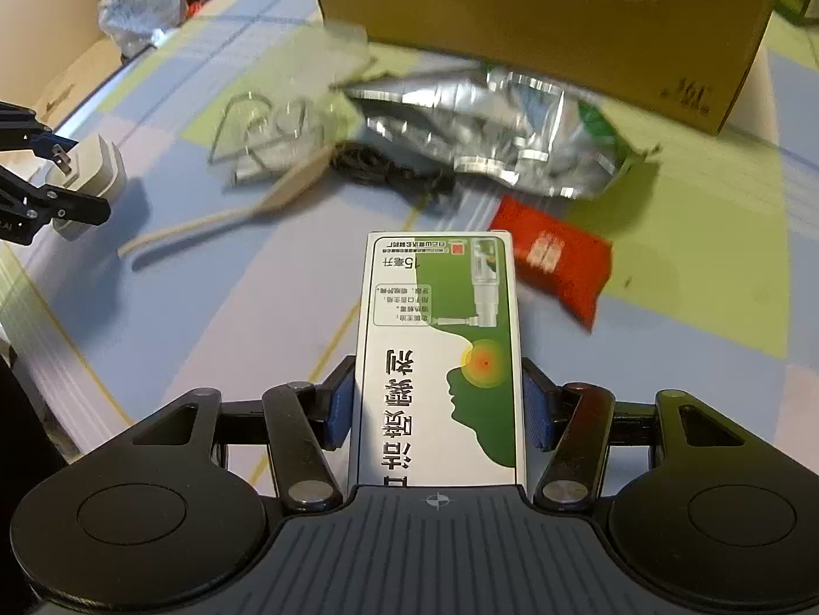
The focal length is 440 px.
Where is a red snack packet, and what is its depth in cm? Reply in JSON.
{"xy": [561, 260], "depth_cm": 19.4}
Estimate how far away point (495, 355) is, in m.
0.11
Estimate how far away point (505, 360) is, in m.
0.11
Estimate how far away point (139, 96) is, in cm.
34.7
